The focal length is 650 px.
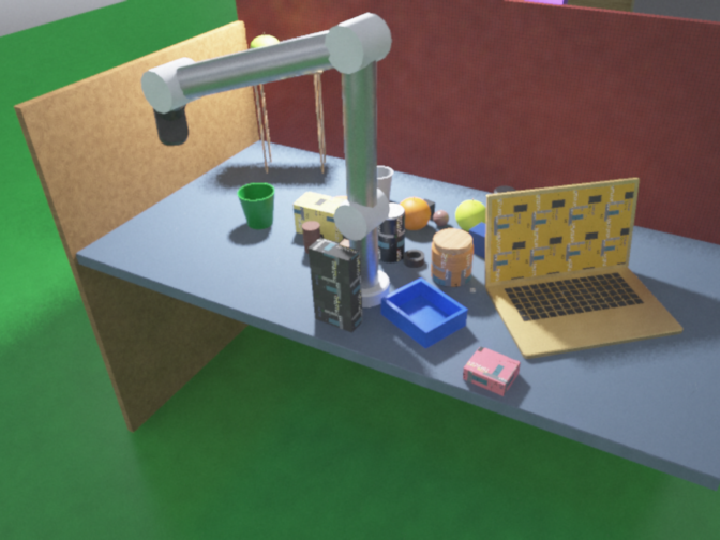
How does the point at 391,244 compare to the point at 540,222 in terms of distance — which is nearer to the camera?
the point at 540,222

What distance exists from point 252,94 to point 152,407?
962 millimetres

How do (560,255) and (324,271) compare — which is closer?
(324,271)

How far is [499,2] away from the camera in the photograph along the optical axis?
1.46 m

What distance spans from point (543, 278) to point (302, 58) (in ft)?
2.24

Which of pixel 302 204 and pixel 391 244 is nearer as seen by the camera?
pixel 391 244

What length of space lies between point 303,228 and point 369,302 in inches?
10.33

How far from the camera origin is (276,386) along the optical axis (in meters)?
2.02

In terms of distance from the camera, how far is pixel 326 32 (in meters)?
1.09

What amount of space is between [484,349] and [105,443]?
1.21m

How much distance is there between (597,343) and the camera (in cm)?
121.8

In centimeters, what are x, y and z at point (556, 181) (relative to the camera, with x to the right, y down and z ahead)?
(49.4, -22.2, 162.0)

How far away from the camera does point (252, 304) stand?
54.09 inches

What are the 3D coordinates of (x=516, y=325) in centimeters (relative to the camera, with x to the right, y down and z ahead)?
(30.8, 10.8, 127.0)

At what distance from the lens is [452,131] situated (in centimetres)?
169.5

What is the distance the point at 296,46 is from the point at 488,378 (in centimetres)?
65.2

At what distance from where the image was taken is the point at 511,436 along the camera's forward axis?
1.82m

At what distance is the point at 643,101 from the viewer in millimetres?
1416

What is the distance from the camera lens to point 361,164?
118.3 centimetres

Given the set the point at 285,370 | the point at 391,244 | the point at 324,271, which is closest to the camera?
the point at 324,271

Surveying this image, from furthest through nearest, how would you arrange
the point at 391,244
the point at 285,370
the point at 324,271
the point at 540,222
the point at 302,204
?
the point at 285,370, the point at 302,204, the point at 391,244, the point at 540,222, the point at 324,271

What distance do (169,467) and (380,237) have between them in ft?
2.92

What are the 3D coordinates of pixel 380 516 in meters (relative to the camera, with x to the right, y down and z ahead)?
(0.052, 0.617, 1.635)
